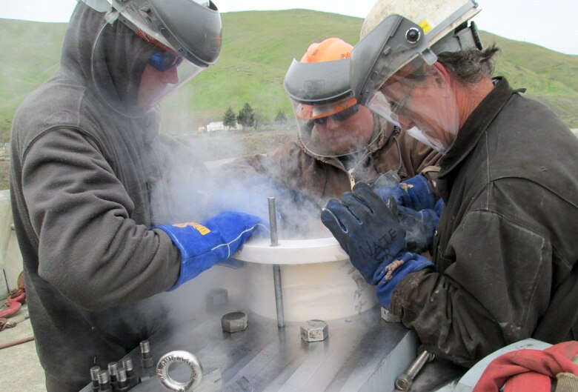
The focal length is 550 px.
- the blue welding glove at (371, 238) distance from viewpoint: 1.34 meters
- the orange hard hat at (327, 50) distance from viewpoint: 2.08 meters
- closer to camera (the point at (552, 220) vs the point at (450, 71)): the point at (552, 220)
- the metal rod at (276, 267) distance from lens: 1.45 meters
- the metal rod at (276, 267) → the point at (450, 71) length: 0.65 meters
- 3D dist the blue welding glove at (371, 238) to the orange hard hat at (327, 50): 0.99 meters
